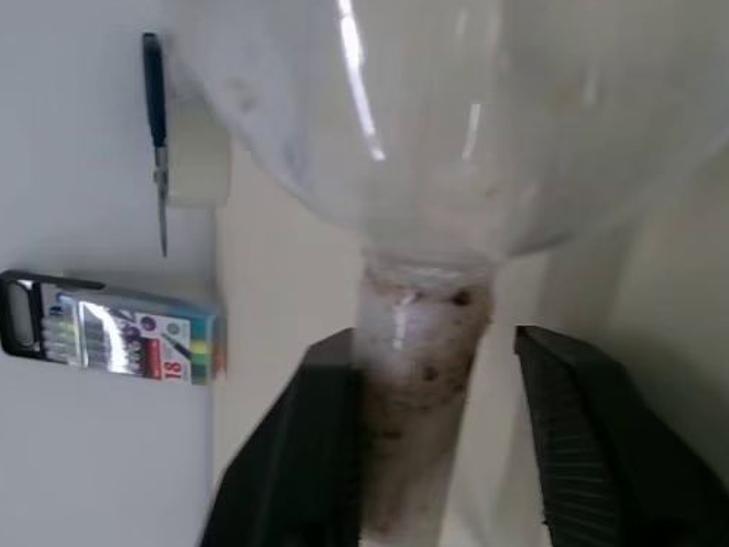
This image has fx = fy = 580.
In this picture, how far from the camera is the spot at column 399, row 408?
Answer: 7.9 centimetres.
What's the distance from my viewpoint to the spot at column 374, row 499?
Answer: 8.4 centimetres.
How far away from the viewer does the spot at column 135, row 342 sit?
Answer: 51.2 centimetres.
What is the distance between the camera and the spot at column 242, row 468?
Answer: 6.4 centimetres.
